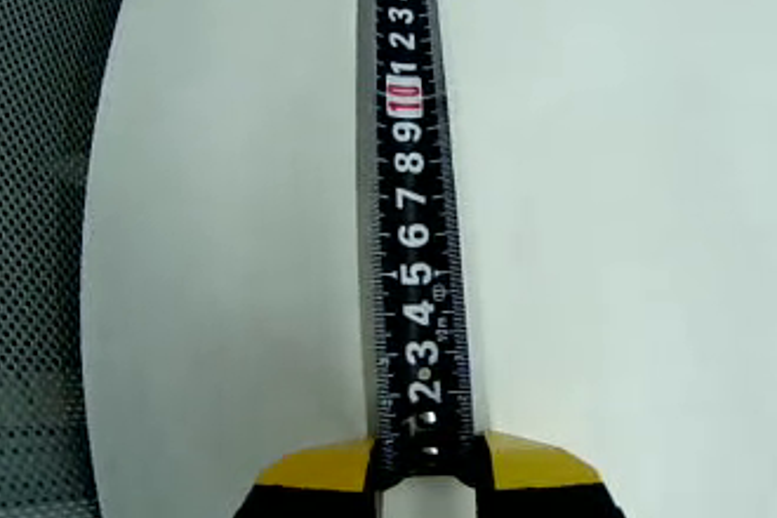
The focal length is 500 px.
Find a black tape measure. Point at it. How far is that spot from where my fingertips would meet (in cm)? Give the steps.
Where the fingertips would meet: pixel (429, 433), depth ~ 12.5 cm
Black tape measure: pixel (420, 337), depth ~ 12.1 cm
Ahead = object depth - fingertip depth = 12.1 - 12.5 = -0.4 cm
Right of the fingertips ~ -0.3 cm
Down from the fingertips ~ -2.9 cm
Straight-line distance = sqrt(ahead**2 + right**2 + down**2) = sqrt((-0.4)**2 + (-0.3)**2 + (-2.9)**2) = 2.9 cm
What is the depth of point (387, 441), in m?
0.112
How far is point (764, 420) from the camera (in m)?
0.119
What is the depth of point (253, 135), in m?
0.151
